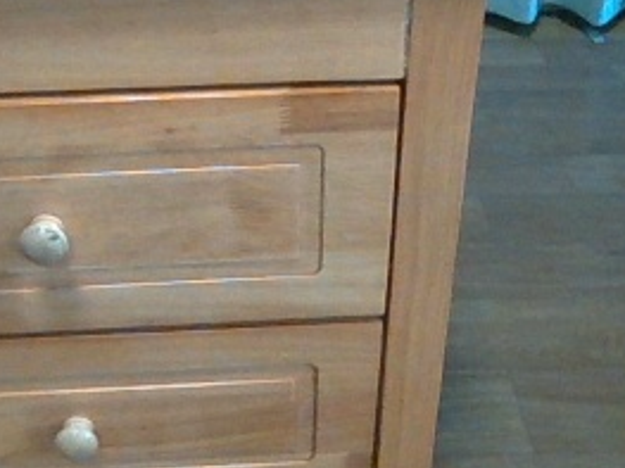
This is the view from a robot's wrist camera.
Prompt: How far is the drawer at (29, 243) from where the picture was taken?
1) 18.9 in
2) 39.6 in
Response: 1

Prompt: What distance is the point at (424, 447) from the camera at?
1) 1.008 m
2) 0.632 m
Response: 2

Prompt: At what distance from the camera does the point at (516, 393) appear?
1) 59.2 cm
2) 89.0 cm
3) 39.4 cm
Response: 2

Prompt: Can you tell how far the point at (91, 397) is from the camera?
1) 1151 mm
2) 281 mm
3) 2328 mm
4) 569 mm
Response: 4

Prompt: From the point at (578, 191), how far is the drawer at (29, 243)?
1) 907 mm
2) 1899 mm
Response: 1

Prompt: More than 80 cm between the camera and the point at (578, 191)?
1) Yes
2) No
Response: 1

